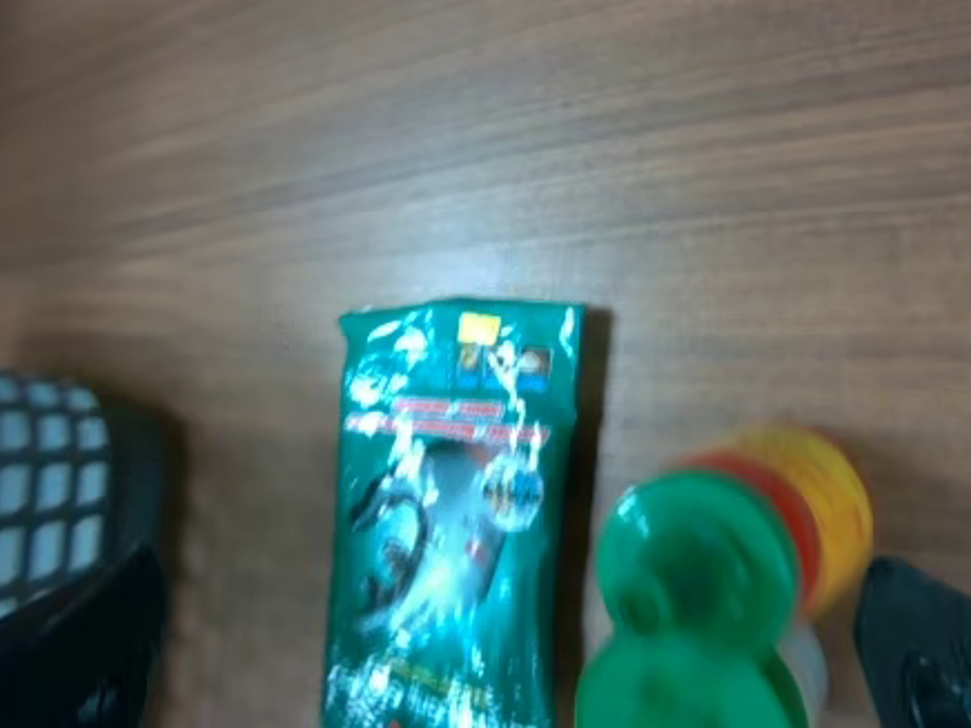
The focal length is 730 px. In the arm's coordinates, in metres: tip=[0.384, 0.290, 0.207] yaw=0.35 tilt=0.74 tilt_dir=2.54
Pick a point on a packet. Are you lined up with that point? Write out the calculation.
Packet: at (459, 368)
Where the gripper would land if lowered vertically: (651, 534)
Offset right in the picture ≈ -0.134 m
Offset up in the picture ≈ 0.051 m
Picture right, in the arm's axes = (cos(yaw), sin(yaw)) = (cos(0.35), sin(0.35)) = (0.939, 0.343)
Picture up, in the arm's axes = (-sin(yaw), cos(yaw)) = (-0.343, 0.939)
Move = offset right * picture right + offset up * picture up = -0.134 * (0.939, 0.343) + 0.051 * (-0.343, 0.939) = (-0.143, 0.002) m
New position = tip + move = (0.384, 0.290) + (-0.143, 0.002) = (0.241, 0.292) m
Distance to move = sqrt((-0.143)^2 + 0.002^2) = 0.143 m
Lined up (within 0.02 m)? 0.143 >= 0.02, so no
